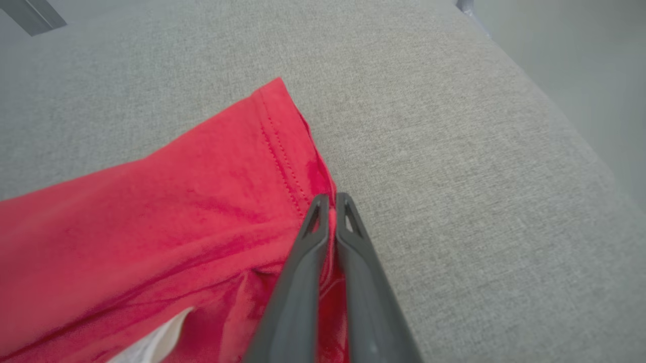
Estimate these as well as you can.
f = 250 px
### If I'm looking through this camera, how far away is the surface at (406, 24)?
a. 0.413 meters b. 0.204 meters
b

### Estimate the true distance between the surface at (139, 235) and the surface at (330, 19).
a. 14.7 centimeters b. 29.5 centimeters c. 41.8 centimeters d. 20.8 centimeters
d

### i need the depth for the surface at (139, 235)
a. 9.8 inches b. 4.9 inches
b

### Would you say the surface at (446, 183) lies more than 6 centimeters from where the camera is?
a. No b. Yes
b

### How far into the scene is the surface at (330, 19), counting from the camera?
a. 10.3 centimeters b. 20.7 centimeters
b

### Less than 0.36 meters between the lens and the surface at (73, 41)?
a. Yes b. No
a

